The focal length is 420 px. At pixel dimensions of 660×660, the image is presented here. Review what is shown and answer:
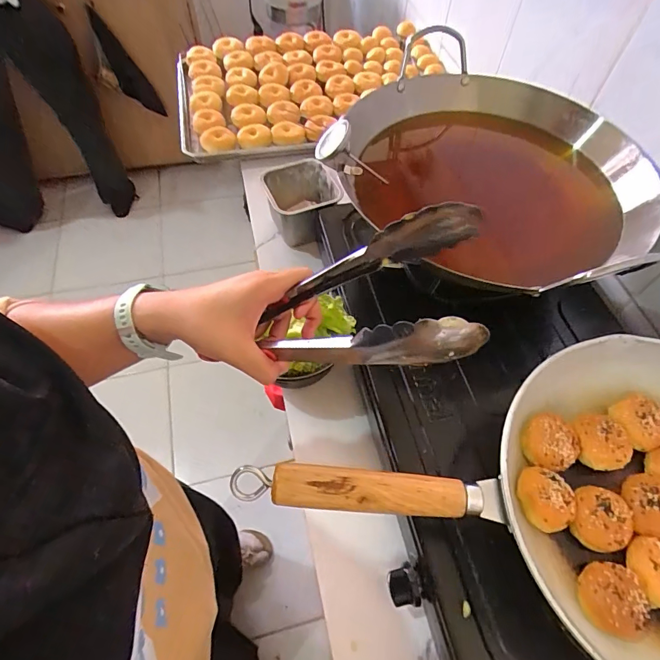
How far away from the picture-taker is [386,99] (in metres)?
0.670

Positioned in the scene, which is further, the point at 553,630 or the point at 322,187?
the point at 322,187

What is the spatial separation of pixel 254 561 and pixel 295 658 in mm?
230

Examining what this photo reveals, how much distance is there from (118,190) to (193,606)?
1.682 m

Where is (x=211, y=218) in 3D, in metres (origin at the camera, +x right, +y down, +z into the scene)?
(-0.507, -0.480, 1.783)

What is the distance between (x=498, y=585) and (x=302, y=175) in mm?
649

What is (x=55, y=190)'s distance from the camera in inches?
63.36

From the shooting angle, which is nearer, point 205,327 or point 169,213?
point 205,327

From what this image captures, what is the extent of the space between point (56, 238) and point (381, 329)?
188.4 cm

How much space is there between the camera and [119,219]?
1723mm

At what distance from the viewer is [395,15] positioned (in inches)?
50.60

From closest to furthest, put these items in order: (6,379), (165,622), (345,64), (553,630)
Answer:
(6,379) < (165,622) < (553,630) < (345,64)

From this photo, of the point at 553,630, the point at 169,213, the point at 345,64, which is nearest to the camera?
the point at 553,630

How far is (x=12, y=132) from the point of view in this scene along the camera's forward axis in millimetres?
1383

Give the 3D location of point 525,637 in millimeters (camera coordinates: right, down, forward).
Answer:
(179, 281, 381)

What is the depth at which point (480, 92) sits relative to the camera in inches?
23.87

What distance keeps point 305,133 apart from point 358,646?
835 mm

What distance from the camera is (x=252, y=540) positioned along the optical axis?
1.094 meters

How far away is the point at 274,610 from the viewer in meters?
1.029

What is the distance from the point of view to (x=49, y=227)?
5.500 feet

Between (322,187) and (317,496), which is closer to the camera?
(317,496)

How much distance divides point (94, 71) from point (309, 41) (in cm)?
91.0

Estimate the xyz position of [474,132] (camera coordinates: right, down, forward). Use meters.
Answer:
(0.232, -0.318, 0.670)
